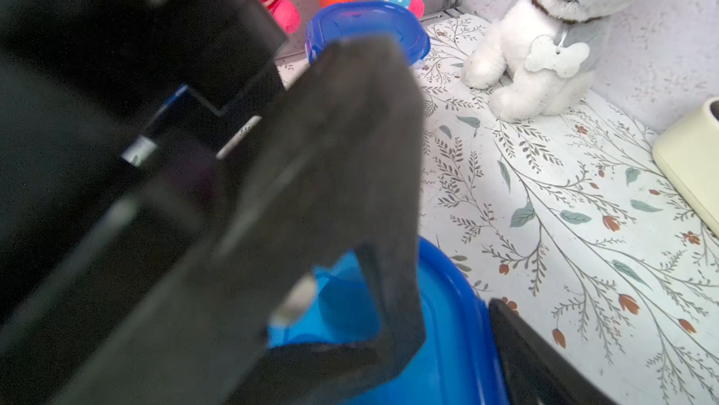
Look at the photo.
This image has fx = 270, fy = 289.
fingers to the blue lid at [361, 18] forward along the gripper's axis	6 inches
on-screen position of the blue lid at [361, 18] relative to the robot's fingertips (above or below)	above
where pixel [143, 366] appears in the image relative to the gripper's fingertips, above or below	below
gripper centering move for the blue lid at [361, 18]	0 inches left, 4 inches up
